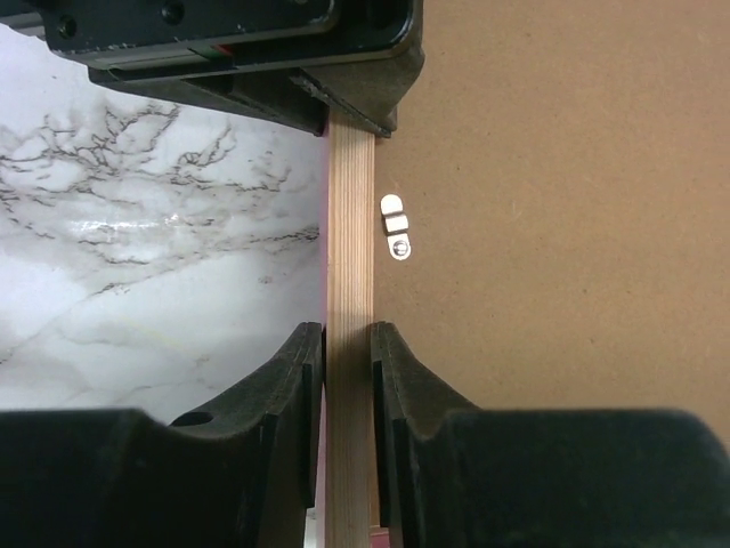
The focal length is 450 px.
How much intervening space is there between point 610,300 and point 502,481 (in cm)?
19.5

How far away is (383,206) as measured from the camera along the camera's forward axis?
18.9 cm

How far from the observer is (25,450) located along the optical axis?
3.2 cm

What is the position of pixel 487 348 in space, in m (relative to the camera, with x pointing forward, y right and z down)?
(0.193, 0.051, 0.031)

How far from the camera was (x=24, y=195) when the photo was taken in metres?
0.187

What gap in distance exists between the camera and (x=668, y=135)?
20.2 cm

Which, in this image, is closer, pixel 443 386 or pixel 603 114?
pixel 443 386

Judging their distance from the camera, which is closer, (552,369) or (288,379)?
(288,379)

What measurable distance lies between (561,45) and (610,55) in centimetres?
2.3

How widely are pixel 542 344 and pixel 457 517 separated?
18.0 cm

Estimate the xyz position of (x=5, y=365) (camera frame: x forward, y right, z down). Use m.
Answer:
(0.184, -0.151, 0.037)

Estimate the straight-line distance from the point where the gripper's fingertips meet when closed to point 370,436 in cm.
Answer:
3.3

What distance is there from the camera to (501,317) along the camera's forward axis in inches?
7.62

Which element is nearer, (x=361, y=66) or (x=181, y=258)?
(x=361, y=66)

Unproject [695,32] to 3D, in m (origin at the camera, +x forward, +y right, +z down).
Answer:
(0.203, 0.150, -0.112)

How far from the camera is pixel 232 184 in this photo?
198 mm

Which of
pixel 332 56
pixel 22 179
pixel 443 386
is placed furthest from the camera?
pixel 22 179

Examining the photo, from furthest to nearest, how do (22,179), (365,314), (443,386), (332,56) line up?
(22,179)
(365,314)
(443,386)
(332,56)

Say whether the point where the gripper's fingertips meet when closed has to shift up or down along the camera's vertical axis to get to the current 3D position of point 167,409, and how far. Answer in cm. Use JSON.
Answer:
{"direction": "down", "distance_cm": 3.8}

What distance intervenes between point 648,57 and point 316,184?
0.530 ft

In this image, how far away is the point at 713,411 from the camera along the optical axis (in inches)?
7.97

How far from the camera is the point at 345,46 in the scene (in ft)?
0.225

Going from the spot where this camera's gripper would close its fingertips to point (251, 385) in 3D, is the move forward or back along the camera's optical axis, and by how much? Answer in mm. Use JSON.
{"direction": "back", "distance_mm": 56}

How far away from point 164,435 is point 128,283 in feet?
0.579

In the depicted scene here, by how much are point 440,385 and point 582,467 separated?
61 millimetres

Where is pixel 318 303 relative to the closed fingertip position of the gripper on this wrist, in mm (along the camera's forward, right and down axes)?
(53, -16, -8)

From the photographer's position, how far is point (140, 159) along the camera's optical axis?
194 mm
